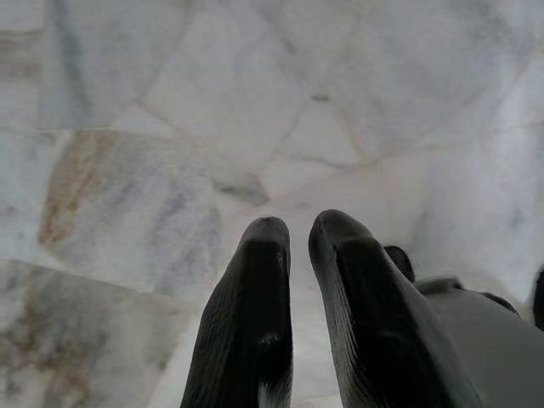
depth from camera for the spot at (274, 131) ~69.5cm
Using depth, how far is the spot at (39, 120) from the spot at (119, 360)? ~59.8cm
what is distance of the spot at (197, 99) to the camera ~73.0cm
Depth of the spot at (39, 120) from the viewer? ~83.6cm
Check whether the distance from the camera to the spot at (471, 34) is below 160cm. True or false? True
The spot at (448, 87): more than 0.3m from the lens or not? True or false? True
